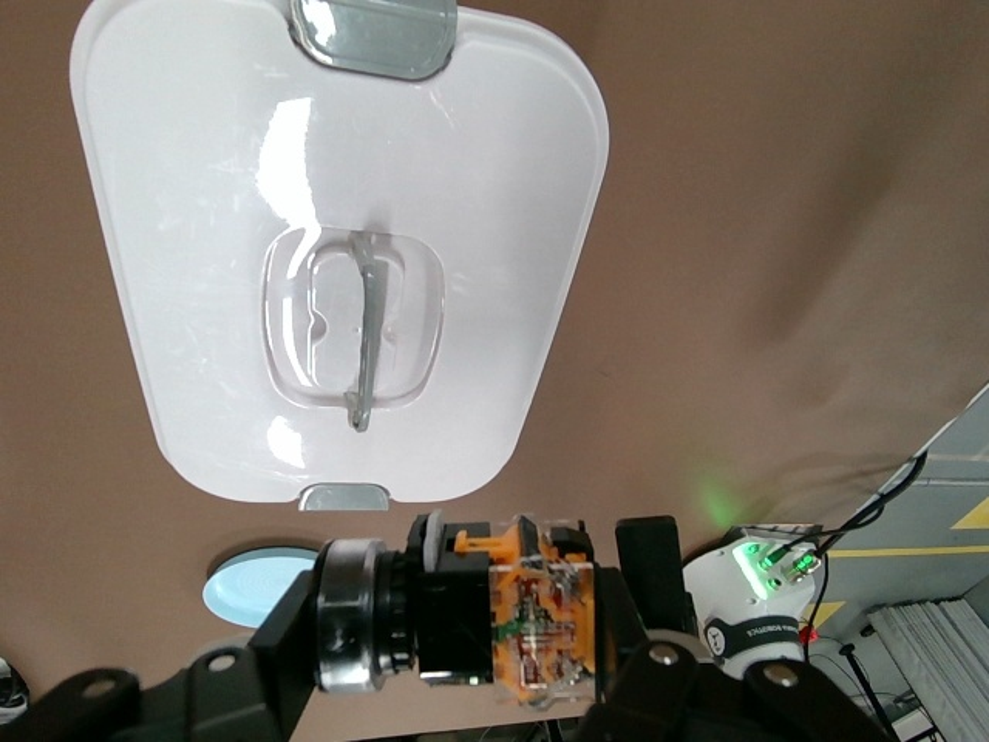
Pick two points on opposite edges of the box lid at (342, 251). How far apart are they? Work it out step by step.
Actual size ≈ 23.7 cm
Opposite edges: (107, 251), (580, 251)
Size in pixels = 580 − 107 = 473 px
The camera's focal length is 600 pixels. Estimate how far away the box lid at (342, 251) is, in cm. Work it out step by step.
Distance from the camera = focal length × actual size ÷ size in pixels = 600 × 23.7 ÷ 473 = 30.1 cm
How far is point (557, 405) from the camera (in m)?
0.628
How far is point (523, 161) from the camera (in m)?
0.286
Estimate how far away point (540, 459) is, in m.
0.686
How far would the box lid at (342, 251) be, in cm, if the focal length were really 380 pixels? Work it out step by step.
Distance from the camera = focal length × actual size ÷ size in pixels = 380 × 23.7 ÷ 473 = 19.0 cm
